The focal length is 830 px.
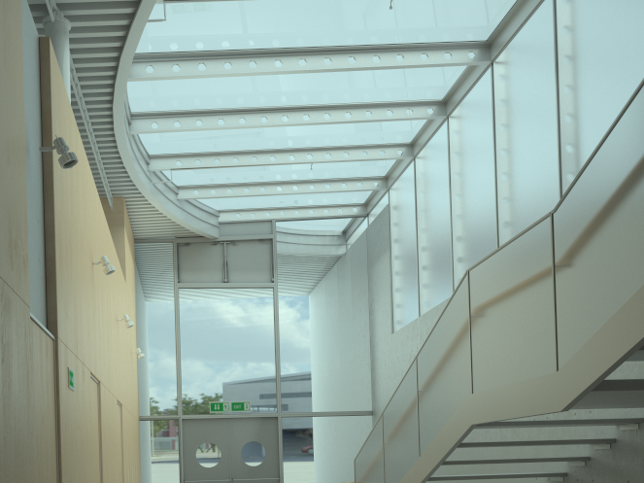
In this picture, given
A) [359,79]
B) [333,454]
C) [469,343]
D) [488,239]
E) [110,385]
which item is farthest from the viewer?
[333,454]

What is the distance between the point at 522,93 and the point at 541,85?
1.69 ft

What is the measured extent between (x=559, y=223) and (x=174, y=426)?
39.3 feet

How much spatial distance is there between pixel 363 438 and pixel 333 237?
4141 mm

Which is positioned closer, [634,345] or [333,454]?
[634,345]

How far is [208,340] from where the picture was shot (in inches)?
647

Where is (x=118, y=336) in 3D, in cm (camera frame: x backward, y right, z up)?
(-1113, -276, -126)

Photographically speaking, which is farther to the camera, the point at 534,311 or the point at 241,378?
the point at 241,378

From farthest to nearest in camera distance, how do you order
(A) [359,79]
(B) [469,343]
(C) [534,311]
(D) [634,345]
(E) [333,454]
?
(E) [333,454] → (A) [359,79] → (B) [469,343] → (C) [534,311] → (D) [634,345]

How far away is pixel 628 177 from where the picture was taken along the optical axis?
4.57 metres

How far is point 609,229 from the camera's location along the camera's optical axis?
471 centimetres

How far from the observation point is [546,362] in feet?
17.5

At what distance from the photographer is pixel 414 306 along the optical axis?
14.0 metres

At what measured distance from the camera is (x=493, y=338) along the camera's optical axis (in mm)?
6250

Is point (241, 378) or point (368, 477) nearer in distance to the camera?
point (368, 477)

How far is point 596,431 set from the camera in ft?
25.3

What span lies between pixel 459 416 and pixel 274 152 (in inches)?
313

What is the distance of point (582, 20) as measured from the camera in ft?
28.9

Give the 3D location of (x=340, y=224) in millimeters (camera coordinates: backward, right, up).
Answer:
(-17510, 370, 282)

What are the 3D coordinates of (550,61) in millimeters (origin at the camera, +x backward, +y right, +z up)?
(-9457, 2358, 1772)

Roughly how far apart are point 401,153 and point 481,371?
8.70 metres

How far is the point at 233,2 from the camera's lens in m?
9.44

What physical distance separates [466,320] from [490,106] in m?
4.88
